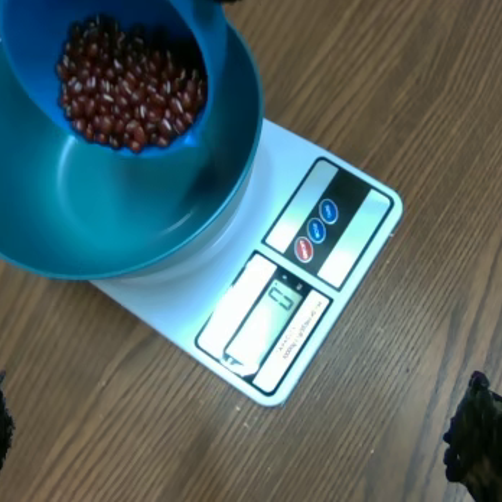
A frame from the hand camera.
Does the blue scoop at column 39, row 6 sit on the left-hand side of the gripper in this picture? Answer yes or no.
yes
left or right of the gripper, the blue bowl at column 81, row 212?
The answer is left.
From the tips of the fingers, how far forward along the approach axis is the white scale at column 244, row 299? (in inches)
Looks like 6.5 in.
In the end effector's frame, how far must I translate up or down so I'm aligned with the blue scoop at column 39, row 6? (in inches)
Shift 3.0 in up.
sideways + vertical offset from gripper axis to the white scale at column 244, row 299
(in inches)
Move 0.2 in right and 3.1 in down.
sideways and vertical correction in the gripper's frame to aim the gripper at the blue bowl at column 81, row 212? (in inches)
Shift 3.9 in left and 1.5 in down.
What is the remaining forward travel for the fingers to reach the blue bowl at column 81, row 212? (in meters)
Roughly 0.200 m ahead of the tips.
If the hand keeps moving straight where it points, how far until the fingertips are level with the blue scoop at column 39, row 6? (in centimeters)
That'd be 14.1 cm.
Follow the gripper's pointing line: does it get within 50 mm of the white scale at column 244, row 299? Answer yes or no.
no
